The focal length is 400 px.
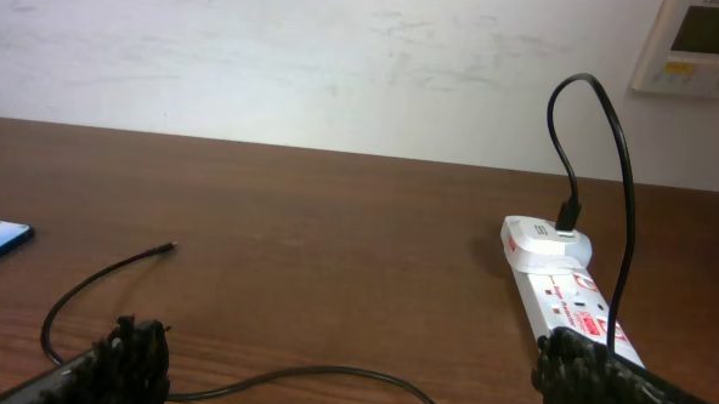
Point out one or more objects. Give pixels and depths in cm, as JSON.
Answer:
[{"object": "wall panel", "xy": [700, 41], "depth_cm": 51.5}]

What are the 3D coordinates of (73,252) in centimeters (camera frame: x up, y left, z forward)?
(-4.8, 27.2, 37.2)

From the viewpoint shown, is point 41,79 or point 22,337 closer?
point 22,337

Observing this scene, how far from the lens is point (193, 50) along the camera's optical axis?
57.5 centimetres

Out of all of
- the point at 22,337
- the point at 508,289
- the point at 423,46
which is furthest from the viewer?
the point at 423,46

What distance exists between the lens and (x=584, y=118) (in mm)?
582

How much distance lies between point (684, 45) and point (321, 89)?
0.497 meters

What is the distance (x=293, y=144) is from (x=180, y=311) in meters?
0.365

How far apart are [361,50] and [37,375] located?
0.496 m

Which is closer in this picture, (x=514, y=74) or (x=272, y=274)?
(x=272, y=274)

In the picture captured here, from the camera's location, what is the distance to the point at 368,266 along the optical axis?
0.390m

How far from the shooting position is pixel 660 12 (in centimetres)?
50.8

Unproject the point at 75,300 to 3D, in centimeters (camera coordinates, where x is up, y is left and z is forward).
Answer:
(-8.1, 23.3, 32.1)

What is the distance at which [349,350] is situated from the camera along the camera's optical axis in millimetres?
301

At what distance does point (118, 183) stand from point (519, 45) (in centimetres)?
56.0

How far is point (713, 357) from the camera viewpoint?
32.4cm

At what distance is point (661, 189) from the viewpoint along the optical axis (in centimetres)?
61.1

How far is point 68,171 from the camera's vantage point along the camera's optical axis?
508mm
